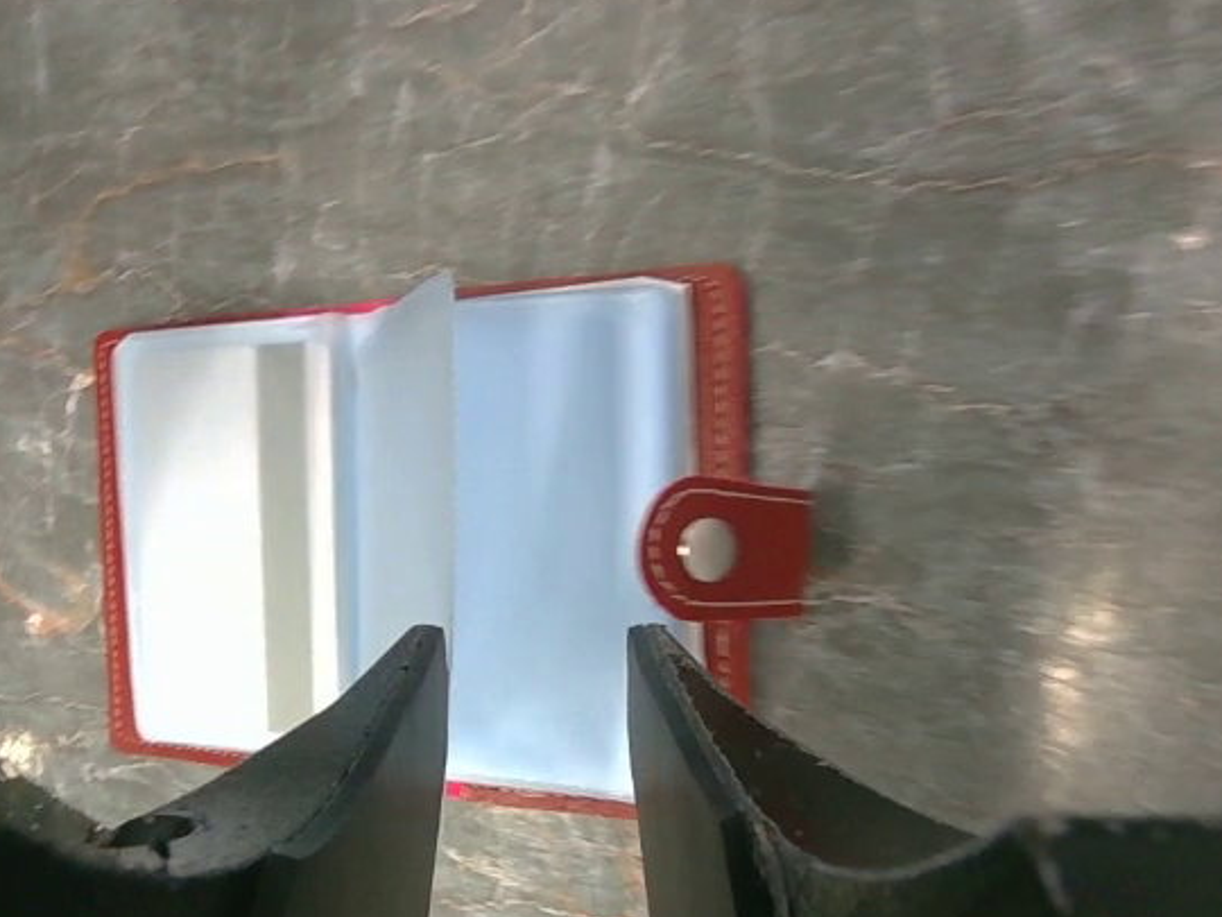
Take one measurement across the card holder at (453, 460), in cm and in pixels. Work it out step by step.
Real size ≈ 10.5 cm
Edges: (445, 277), (464, 795)
Apparent size = √((464 − 445)² + (795 − 277)²) = 518 px
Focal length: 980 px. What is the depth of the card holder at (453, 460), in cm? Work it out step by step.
Distance from the camera = focal length × real size / apparent size = 980 × 10.5 / 518 = 19.9 cm
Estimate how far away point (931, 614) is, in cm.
16.8
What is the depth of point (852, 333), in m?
0.171
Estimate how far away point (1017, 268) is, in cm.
16.0
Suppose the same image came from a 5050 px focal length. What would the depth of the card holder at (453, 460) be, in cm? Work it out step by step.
Distance from the camera = focal length × real size / apparent size = 5050 × 10.5 / 518 = 102.4 cm
